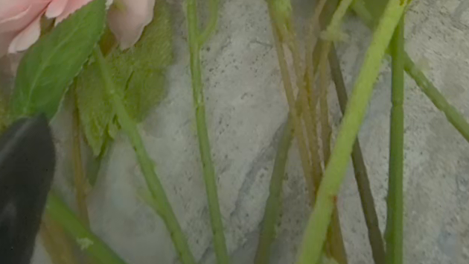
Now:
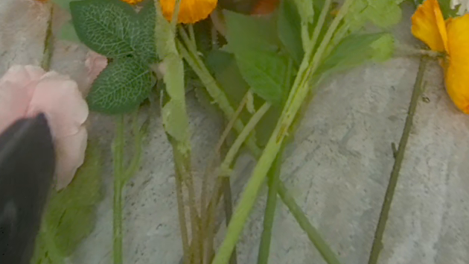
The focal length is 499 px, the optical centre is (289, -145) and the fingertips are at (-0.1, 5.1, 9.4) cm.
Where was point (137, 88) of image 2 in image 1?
out of view
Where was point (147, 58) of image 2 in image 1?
out of view
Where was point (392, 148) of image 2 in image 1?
out of view
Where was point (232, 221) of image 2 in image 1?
[353, 95]
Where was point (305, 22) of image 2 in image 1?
out of view
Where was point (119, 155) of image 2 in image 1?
[191, 16]
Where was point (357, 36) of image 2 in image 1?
out of view
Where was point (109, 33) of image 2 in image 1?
out of view
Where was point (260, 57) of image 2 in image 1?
out of view
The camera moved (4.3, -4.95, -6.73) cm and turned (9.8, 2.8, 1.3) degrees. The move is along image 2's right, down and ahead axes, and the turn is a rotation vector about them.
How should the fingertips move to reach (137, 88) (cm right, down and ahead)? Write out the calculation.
Same point in image 1: out of view, so can't triangulate
Depth by eye ~ 30.6 cm
Right of the camera ~ -9.3 cm
Down from the camera ~ 13.3 cm
From the fingertips = (right, down, depth) - fingertips = (-9.3, 13.3, 30.6) - (-0.1, 5.1, 9.4) = (-9.2, 8.2, 21.2) cm
Between the fingers? no
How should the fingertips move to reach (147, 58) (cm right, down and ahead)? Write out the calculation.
Same point in image 1: out of view, so can't triangulate
Depth by eye ~ 32.2 cm
Right of the camera ~ -9.1 cm
Down from the camera ~ 12.2 cm
From the fingertips = (right, down, depth) - fingertips = (-9.1, 12.2, 32.2) - (-0.1, 5.1, 9.4) = (-9.0, 7.1, 22.8) cm
Between the fingers? no
